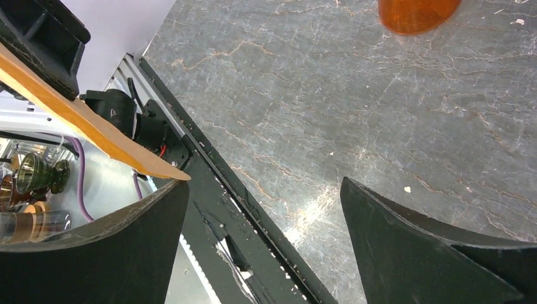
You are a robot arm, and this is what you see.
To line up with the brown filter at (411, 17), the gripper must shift right.
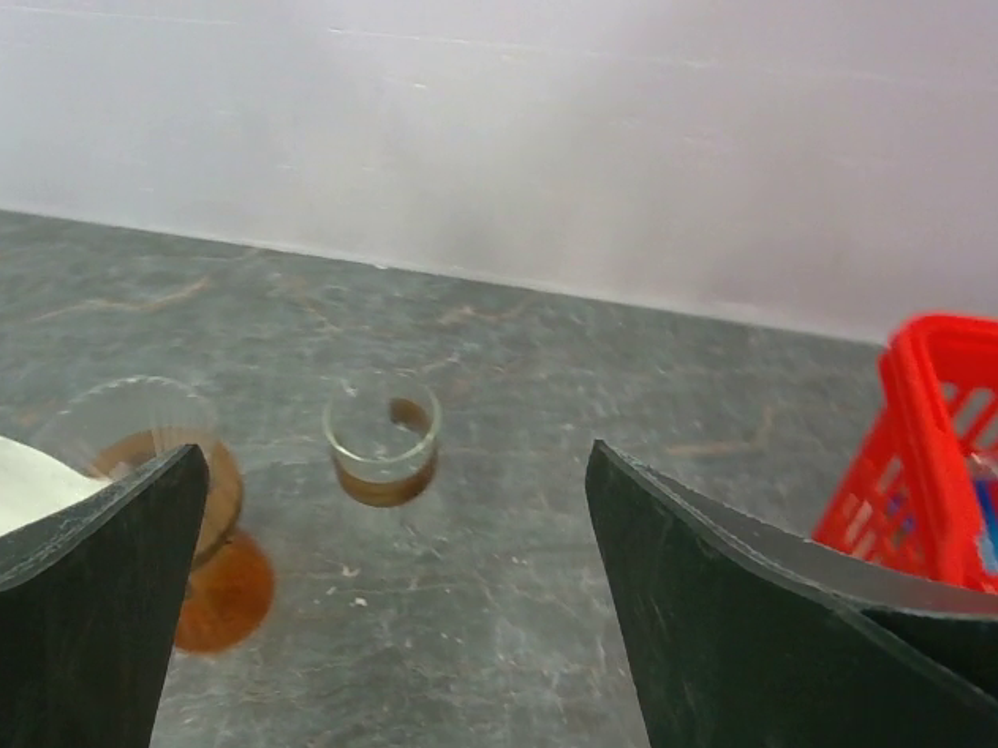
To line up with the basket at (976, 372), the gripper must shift right.
